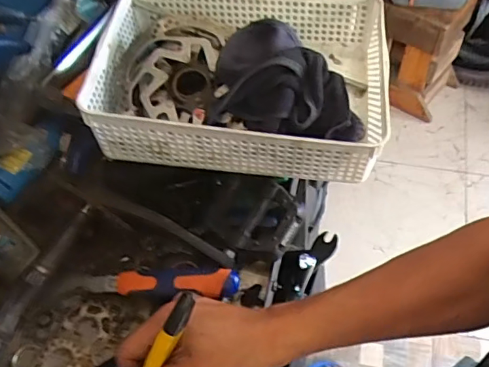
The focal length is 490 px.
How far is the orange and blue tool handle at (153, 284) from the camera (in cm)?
58.1
